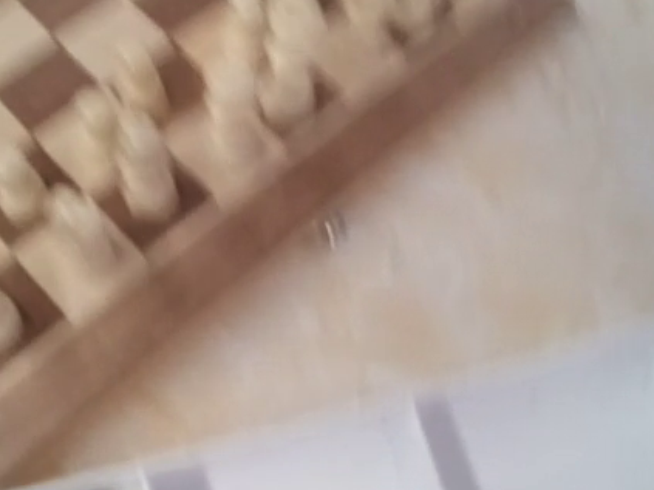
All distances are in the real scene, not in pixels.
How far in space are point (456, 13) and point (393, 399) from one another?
5.84 inches

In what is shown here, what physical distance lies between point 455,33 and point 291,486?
0.17 meters

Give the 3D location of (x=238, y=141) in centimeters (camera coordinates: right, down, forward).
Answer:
(-2.7, -3.2, 24.3)

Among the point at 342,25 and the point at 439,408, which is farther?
the point at 342,25

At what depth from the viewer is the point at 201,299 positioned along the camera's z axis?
0.24 m

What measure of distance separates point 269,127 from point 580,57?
0.486 feet

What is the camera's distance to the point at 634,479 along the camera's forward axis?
255 millimetres

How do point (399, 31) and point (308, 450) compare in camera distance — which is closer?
point (308, 450)

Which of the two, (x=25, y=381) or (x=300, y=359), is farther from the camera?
(x=300, y=359)

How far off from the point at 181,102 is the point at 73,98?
38 mm

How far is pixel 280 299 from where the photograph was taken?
0.27 m

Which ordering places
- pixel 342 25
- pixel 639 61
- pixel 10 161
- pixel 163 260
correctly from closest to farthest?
pixel 10 161 → pixel 163 260 → pixel 342 25 → pixel 639 61

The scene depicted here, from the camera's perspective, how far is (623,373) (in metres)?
0.27

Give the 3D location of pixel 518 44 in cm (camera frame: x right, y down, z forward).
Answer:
(7.4, -7.7, 29.7)

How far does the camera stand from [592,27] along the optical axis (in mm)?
338

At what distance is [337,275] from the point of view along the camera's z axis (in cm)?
27.4

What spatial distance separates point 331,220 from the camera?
0.878ft

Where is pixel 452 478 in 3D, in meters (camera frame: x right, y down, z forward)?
(0.041, 0.075, 0.248)

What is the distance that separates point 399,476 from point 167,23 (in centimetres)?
17.7

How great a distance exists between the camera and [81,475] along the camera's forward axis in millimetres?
235

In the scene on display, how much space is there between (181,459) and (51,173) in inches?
4.00

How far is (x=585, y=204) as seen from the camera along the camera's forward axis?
11.77 inches

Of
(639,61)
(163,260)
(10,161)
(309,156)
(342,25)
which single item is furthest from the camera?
(639,61)
